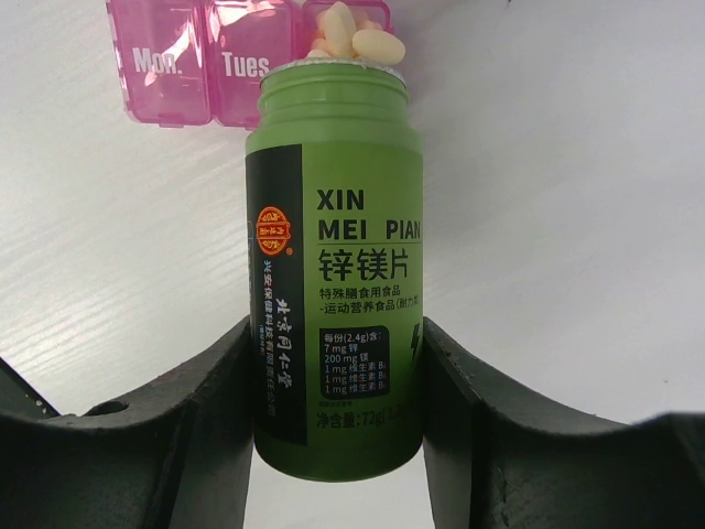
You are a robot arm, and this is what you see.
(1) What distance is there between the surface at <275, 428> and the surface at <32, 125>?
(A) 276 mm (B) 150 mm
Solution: B
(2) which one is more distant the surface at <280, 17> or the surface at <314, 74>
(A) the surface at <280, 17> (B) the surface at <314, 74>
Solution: A
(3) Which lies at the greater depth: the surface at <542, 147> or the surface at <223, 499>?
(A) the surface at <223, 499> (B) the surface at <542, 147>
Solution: B
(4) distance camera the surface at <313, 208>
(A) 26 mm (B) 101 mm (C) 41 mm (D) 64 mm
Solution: B
